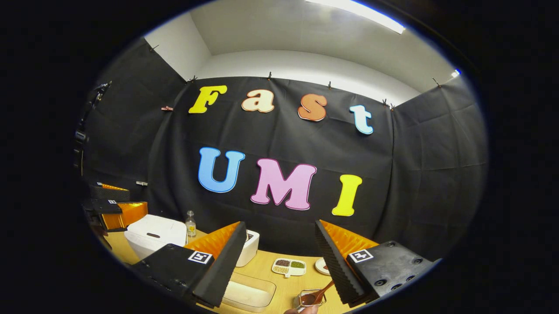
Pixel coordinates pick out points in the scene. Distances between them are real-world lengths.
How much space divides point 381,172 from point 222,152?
111.3 cm

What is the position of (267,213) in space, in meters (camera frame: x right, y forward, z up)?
(-0.075, 0.775, -0.365)

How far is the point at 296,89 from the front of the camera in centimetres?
94.2

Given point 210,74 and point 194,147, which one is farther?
point 210,74

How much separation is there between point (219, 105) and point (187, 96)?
38.6 centimetres

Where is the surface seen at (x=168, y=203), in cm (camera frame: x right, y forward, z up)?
(-75.4, 66.9, -33.3)

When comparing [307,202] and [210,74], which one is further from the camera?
[210,74]

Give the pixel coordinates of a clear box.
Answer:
[249, 292]

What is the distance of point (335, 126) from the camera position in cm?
88.0

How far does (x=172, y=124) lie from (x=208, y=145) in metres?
0.42

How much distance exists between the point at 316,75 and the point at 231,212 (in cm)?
140.1

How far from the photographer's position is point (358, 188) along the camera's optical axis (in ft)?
2.59

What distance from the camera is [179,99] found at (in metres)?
0.84

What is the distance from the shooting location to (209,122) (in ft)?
2.79

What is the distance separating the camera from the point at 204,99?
865 mm

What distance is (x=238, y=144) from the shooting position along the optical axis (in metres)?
0.86

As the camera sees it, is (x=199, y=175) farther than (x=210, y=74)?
No

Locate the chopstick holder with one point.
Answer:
[298, 302]

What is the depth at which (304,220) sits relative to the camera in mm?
759
